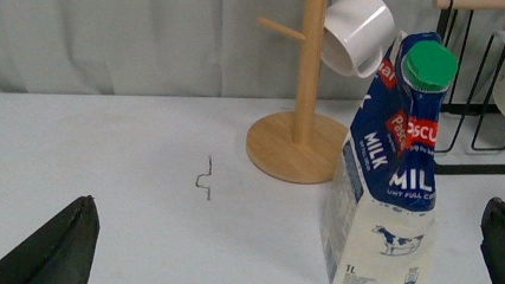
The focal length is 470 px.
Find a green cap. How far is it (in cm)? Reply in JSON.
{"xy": [431, 65], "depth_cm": 28.6}
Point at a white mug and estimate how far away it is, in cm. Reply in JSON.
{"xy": [360, 26], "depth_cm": 46.5}
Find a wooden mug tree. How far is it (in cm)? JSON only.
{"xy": [293, 147], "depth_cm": 52.3}
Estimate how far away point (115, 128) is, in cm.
57.6
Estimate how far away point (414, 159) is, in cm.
30.3
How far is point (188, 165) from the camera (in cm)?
51.7
